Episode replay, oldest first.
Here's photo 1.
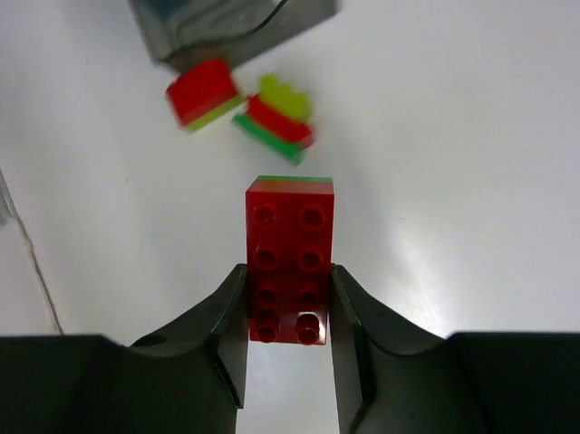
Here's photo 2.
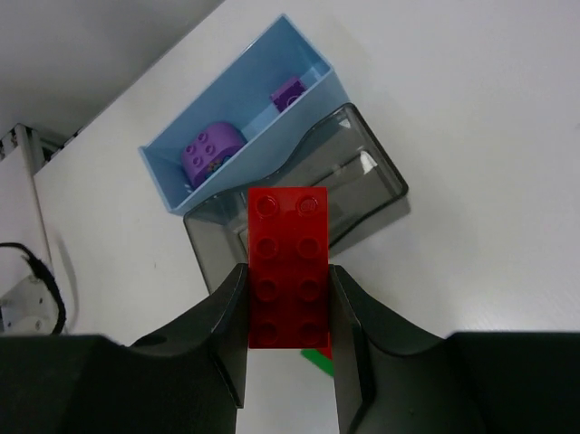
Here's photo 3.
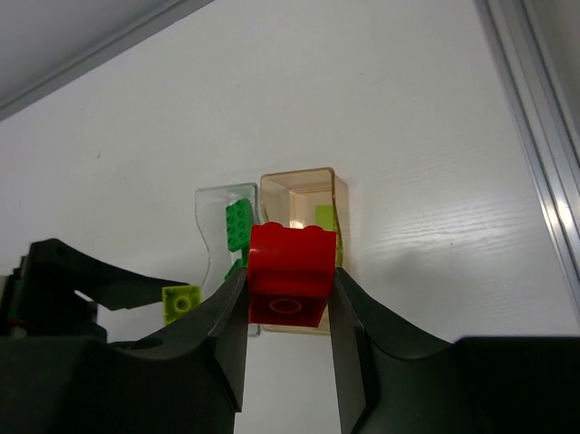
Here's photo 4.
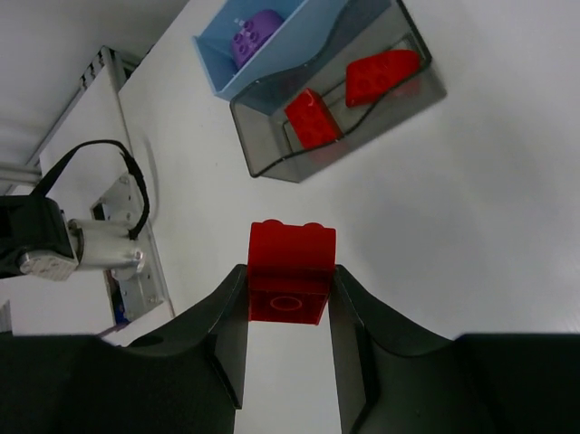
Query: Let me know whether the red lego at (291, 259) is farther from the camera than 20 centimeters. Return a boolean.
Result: false
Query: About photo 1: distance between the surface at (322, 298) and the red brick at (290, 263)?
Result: 1.8 centimeters
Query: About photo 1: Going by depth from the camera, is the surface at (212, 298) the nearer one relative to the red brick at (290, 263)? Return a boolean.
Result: true
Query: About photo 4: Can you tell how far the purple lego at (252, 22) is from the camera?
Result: 33.5 centimeters
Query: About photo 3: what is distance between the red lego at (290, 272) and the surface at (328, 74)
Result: 35.3 centimeters
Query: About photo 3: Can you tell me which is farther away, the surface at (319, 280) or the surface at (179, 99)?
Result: the surface at (179, 99)
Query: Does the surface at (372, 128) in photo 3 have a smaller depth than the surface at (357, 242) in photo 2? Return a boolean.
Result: false
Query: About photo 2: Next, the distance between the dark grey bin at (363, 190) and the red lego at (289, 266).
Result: 17.8 centimeters
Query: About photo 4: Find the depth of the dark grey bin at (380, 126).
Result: 30.3 centimeters
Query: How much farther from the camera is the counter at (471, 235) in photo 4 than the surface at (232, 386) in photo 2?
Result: 16.6 centimeters
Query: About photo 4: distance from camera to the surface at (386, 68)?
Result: 28.0 centimeters
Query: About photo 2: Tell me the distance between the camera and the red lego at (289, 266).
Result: 13.7 centimeters
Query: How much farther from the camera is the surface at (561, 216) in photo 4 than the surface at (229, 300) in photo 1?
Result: 12.5 centimeters
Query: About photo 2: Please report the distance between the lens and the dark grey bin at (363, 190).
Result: 30.0 centimeters
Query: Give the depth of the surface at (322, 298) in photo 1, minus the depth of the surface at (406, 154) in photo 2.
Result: -15.8 centimeters
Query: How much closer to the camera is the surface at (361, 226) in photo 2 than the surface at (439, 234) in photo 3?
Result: 6.8 centimeters
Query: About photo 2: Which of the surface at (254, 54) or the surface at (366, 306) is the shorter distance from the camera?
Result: the surface at (366, 306)
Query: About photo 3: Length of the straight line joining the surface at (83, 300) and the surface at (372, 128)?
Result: 33.2 centimeters
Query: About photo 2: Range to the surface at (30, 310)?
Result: 41.1 centimeters
